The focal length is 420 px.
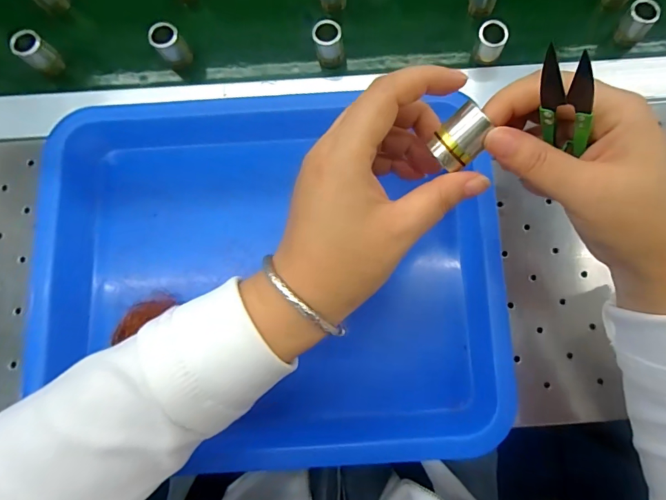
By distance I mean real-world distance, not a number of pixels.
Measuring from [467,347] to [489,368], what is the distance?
26 millimetres

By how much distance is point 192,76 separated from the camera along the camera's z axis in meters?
0.387

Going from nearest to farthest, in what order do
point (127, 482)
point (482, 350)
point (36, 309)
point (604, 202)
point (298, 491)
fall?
point (604, 202) < point (127, 482) < point (482, 350) < point (36, 309) < point (298, 491)

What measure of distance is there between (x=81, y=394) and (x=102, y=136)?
0.213m

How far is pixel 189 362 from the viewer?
0.643 ft

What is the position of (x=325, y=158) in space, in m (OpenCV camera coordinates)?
(-0.002, -0.041, 0.185)

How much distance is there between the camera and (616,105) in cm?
16.7

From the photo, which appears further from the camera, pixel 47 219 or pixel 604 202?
pixel 47 219

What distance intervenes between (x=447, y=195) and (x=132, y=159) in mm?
275

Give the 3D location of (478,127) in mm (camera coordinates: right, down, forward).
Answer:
(69, -57, 186)

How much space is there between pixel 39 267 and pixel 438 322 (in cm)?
28.9

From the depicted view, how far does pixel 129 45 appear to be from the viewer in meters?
0.414

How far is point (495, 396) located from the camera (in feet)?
0.880

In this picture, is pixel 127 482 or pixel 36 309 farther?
pixel 36 309

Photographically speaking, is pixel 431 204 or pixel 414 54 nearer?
pixel 431 204

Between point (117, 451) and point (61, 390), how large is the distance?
0.040 metres

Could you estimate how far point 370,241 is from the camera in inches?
7.31

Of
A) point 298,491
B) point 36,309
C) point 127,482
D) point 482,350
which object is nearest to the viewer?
point 127,482

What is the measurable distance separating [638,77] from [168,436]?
1.410 feet

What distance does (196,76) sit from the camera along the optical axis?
0.385m

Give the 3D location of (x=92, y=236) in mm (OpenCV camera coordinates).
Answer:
(-179, -11, 345)

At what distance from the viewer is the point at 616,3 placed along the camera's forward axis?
0.326m

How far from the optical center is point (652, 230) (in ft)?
0.560
